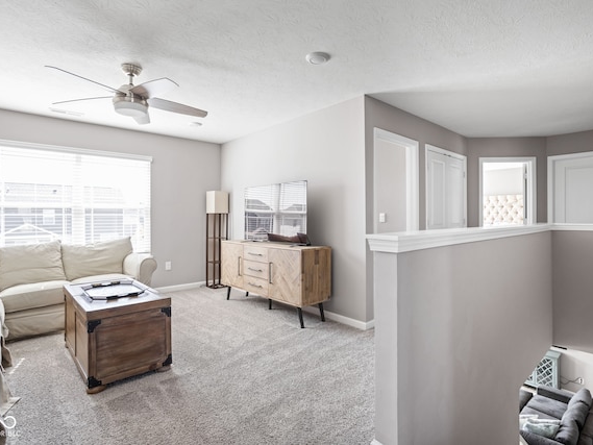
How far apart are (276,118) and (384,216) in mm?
1873

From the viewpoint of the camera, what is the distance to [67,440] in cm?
175

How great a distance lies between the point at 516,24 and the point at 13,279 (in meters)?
4.94

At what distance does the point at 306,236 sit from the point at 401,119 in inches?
72.3

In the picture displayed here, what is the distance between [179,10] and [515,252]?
2.98m

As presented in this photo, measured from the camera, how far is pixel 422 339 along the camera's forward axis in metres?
1.60

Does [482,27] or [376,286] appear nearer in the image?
[376,286]

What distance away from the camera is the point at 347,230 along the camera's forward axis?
3624 mm

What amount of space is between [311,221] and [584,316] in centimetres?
308

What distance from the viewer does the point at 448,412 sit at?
71.3 inches

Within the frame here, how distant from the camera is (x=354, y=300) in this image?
11.6 ft

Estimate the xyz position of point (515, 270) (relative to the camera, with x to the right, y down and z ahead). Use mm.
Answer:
(1788, 391, 2603)

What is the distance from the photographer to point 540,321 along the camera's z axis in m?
3.18

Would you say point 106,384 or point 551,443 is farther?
point 551,443

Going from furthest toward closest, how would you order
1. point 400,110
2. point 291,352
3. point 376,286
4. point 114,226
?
point 114,226, point 400,110, point 291,352, point 376,286

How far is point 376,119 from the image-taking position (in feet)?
11.7

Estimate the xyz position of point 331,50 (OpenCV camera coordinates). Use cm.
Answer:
(27, -132, 249)

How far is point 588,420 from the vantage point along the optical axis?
14.0 ft

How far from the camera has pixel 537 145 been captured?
5183 millimetres

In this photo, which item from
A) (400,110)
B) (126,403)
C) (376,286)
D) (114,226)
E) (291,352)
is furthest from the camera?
(114,226)

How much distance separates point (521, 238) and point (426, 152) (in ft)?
6.36

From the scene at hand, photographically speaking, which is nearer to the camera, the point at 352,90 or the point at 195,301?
the point at 352,90

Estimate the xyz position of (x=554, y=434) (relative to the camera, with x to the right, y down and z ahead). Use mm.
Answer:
(3461, 2830, 4252)
